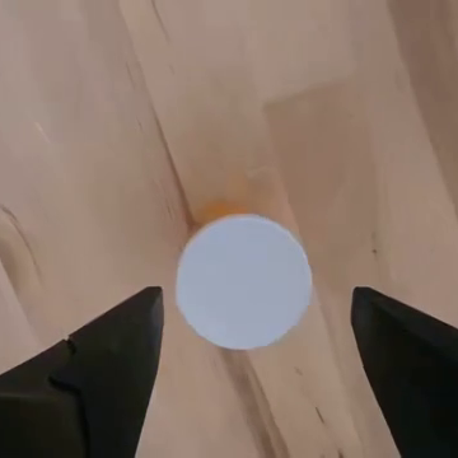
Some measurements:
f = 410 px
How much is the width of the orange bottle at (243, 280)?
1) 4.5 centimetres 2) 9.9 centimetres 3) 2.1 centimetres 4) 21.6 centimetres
1) 4.5 centimetres
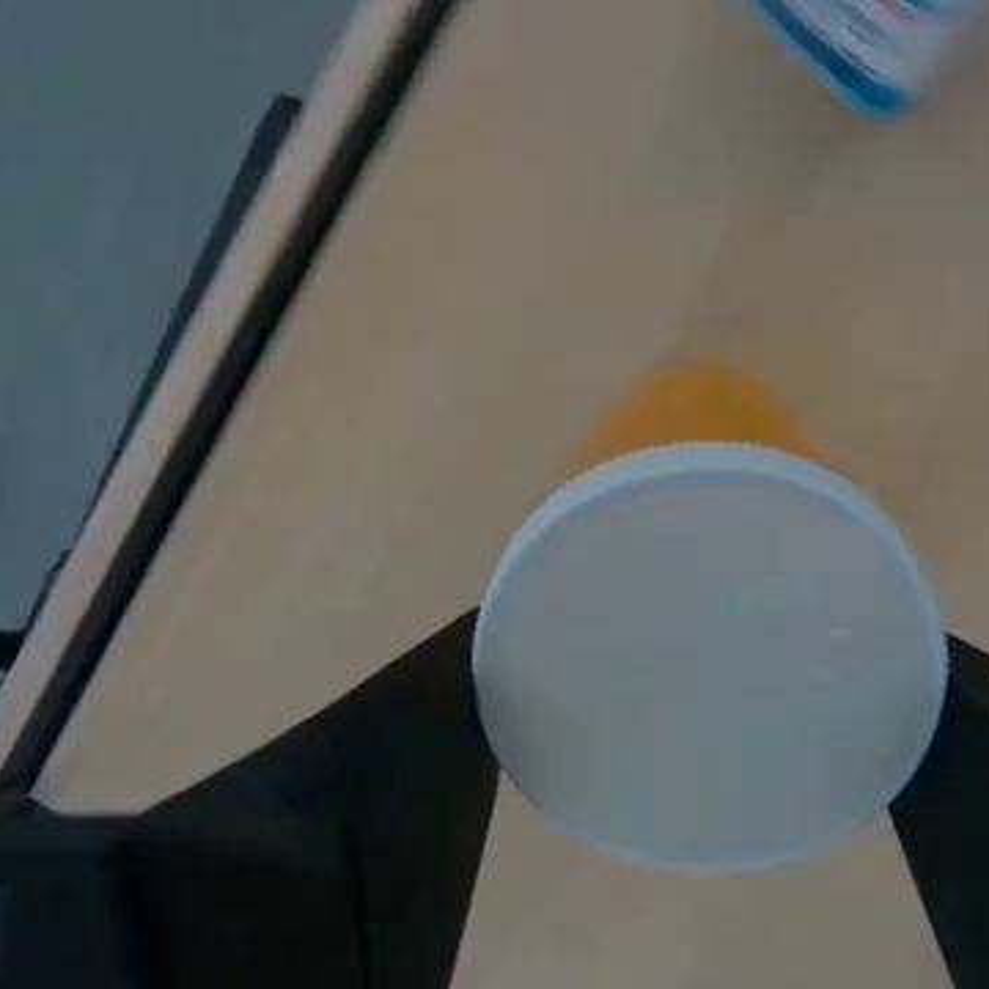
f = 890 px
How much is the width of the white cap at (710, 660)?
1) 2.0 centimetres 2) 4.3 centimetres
2) 4.3 centimetres
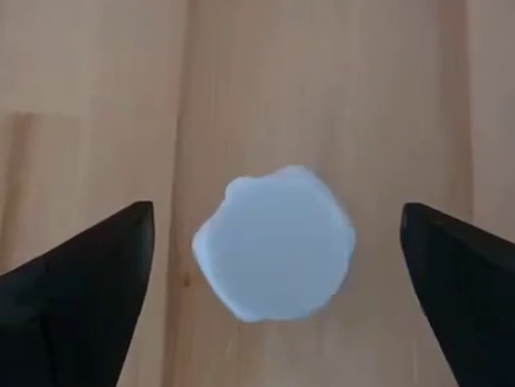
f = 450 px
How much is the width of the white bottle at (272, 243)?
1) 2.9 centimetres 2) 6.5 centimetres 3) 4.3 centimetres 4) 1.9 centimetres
3) 4.3 centimetres
